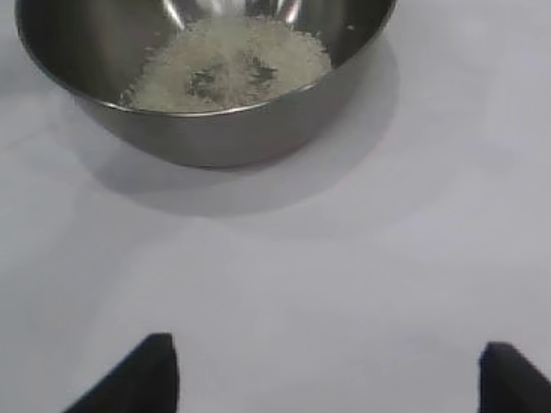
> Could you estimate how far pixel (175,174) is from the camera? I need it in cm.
Close to 42.2 cm.
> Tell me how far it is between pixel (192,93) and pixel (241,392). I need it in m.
That's roughly 0.187 m.
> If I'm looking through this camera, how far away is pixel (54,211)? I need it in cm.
Somewhere near 41.4 cm.
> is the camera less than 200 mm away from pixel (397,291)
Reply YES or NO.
NO
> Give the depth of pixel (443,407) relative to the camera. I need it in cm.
32.7 cm.
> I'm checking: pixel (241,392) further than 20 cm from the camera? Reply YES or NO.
YES
